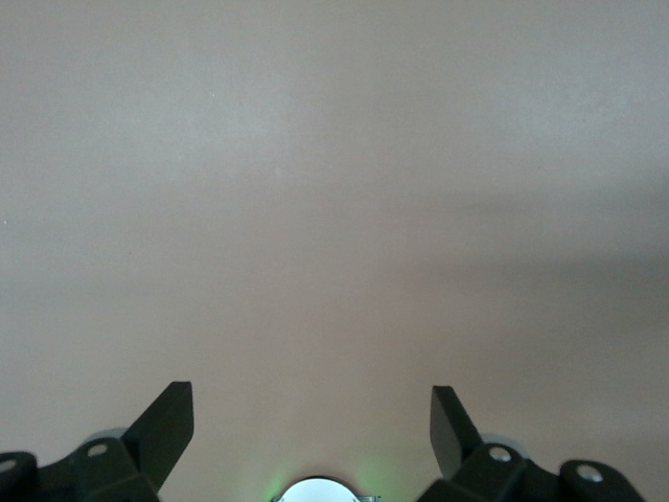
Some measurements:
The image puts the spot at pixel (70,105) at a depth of fifty-seven centimetres.
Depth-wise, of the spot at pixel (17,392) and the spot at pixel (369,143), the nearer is the spot at pixel (369,143).
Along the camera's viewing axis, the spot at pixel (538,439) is sixty-five centimetres out.
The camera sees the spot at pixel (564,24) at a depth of fifty-two centimetres.
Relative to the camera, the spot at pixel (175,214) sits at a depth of sixty centimetres.
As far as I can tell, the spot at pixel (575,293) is sixty centimetres from the camera.
